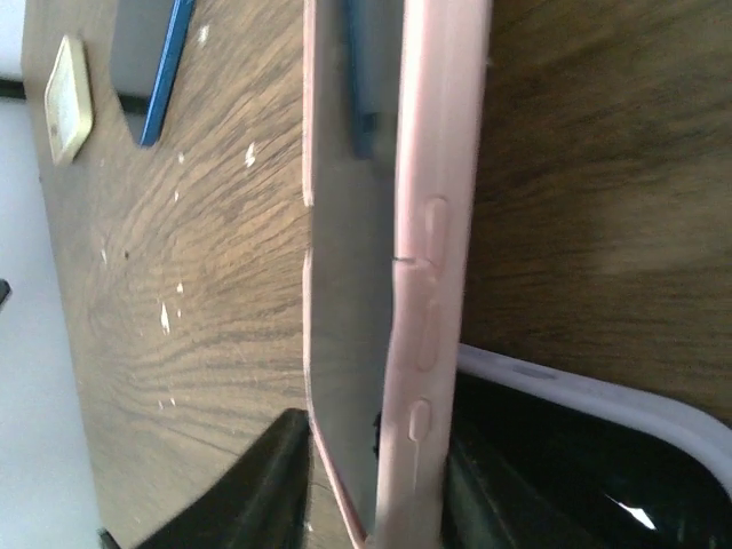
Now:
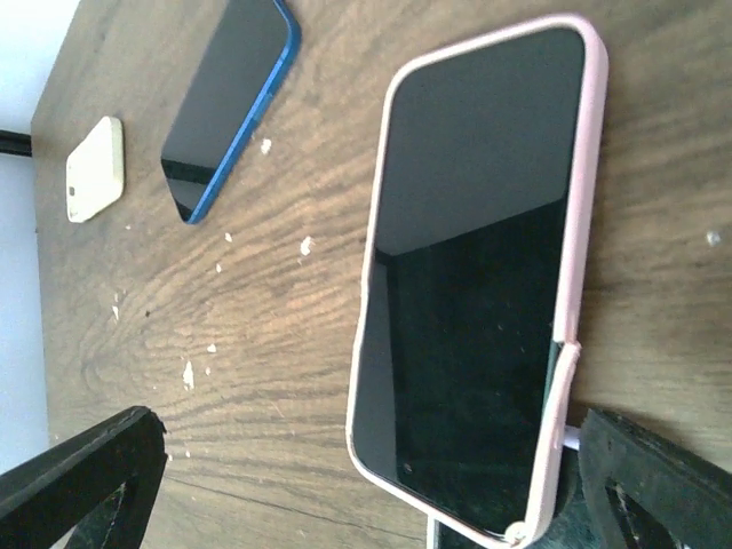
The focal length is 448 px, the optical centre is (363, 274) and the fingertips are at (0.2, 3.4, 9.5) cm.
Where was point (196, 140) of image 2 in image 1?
[139, 43]
